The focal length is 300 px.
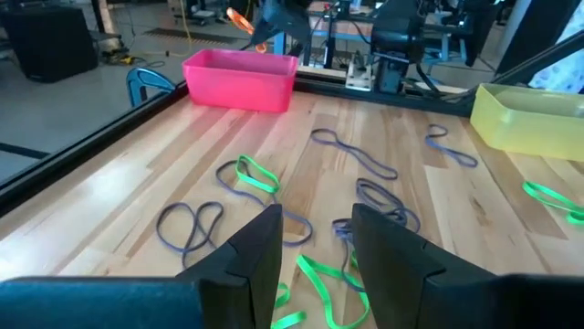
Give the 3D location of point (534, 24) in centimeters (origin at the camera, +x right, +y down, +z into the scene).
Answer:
(274.2, -162.7, 333.8)

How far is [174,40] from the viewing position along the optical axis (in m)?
4.19

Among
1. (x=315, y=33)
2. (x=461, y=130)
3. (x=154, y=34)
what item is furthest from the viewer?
(x=154, y=34)

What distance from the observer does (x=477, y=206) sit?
13.18 inches

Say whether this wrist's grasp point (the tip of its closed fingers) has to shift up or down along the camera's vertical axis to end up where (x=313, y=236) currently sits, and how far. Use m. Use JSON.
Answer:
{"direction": "down", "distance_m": 0.046}

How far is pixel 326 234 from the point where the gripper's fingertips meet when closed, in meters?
0.18

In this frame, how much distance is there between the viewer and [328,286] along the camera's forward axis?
23.6 cm

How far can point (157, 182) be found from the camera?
1.073 feet

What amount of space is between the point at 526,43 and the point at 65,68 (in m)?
5.03

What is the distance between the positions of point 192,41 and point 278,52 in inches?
124.17

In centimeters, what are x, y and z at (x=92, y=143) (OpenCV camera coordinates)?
(-24.6, -2.8, 35.8)

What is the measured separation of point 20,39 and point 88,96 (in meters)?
0.75

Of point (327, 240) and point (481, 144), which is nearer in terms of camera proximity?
point (327, 240)

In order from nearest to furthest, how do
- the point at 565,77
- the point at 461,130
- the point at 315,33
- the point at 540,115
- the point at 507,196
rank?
1. the point at 507,196
2. the point at 540,115
3. the point at 461,130
4. the point at 315,33
5. the point at 565,77

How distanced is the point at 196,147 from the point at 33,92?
3.10 metres

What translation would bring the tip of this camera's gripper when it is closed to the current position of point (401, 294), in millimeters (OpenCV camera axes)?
(15, 11, -41)

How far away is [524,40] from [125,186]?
14.876ft

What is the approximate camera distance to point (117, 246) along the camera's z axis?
0.25 m

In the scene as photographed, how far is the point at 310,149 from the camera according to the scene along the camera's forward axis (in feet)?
1.35

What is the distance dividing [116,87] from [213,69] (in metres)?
2.89

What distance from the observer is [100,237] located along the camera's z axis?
0.849ft

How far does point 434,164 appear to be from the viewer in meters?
0.40

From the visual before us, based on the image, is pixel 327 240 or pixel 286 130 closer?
pixel 327 240

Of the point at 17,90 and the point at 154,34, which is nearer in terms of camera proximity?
the point at 17,90

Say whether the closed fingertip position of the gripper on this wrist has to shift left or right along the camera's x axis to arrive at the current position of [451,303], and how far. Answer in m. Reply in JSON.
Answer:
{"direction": "right", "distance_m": 0.017}

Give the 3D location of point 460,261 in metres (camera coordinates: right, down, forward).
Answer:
(0.036, 0.021, 0.064)

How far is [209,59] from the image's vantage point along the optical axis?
0.56 m
